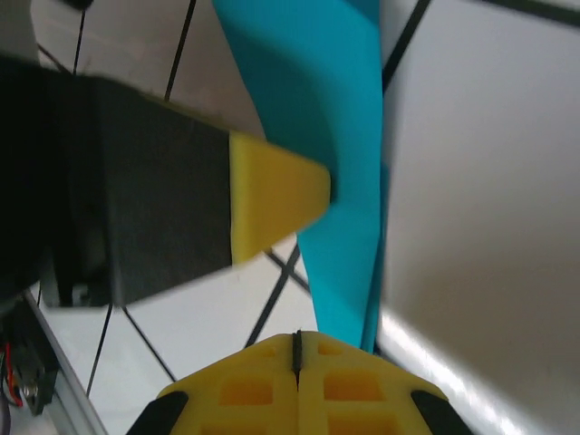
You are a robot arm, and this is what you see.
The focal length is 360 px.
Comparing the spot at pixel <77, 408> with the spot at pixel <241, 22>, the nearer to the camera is the spot at pixel <241, 22>.
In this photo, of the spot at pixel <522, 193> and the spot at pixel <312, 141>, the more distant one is the spot at pixel <312, 141>.
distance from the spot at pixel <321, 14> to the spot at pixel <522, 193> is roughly 3.2 inches
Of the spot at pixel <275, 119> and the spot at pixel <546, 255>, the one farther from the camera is the spot at pixel <275, 119>.
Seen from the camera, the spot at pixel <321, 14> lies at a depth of 4.5 inches.
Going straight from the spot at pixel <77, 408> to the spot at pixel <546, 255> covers 12.8 inches.
